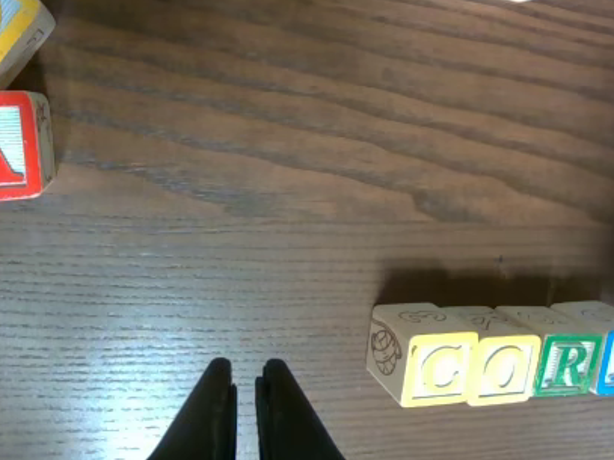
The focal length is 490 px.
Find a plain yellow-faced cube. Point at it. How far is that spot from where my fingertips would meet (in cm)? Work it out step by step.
Where the fingertips would meet: at (238, 386), depth ≈ 9.5 cm
Plain yellow-faced cube: at (509, 343), depth ≈ 19.2 cm
Forward = object depth - fingertip depth = 19.2 - 9.5 = 9.7 cm
Right of the fingertips ≈ 10.6 cm
Down from the fingertips ≈ 1.8 cm
Total distance = sqrt(forward^2 + right^2 + down^2) = sqrt(9.7^2 + 10.6^2 + 1.8^2) = 14.5 cm
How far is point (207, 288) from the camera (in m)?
0.191
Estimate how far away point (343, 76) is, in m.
0.185
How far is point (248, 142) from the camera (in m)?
0.182
